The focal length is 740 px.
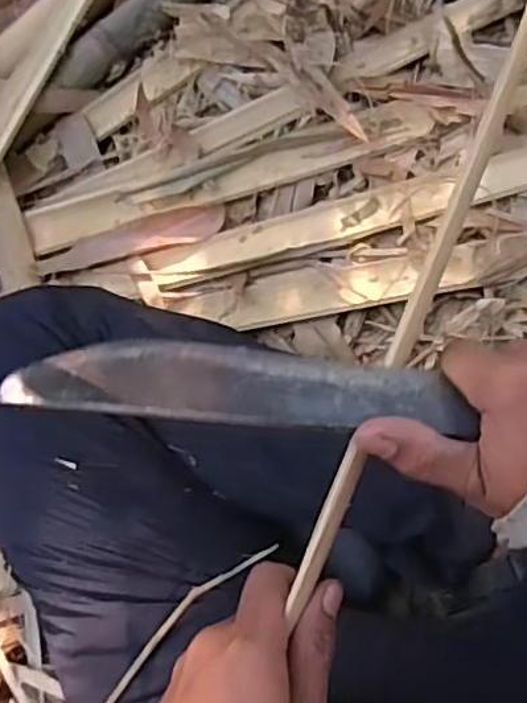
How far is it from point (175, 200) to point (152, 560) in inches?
14.10

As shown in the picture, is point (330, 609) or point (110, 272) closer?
point (330, 609)

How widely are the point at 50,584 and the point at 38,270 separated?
0.33 m

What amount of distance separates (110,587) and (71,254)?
351 millimetres

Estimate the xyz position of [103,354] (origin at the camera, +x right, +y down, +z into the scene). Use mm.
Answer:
(-58, 2, 285)

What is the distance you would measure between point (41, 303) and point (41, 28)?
33.7 centimetres

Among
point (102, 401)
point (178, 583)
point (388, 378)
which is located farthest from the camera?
point (178, 583)

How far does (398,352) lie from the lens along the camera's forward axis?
0.32 m

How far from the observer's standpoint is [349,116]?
25.18 inches

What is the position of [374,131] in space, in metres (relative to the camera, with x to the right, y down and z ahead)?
(0.106, -0.202, 0.686)

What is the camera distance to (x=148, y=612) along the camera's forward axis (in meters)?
0.48

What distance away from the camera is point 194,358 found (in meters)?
0.29

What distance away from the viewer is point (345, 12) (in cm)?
67.3

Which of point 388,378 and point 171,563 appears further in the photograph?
point 171,563

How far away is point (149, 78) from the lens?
28.80 inches

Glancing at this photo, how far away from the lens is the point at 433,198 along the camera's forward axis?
0.65 m

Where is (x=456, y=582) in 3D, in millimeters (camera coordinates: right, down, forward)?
(139, 165, 507)

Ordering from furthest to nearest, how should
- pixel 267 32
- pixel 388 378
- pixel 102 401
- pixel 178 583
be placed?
pixel 267 32 → pixel 178 583 → pixel 388 378 → pixel 102 401

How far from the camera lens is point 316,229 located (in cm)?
68.2

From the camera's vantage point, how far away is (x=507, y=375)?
0.29 metres

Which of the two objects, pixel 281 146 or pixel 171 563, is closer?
pixel 171 563

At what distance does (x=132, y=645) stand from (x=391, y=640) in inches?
6.43

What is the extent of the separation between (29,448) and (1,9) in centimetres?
48.6
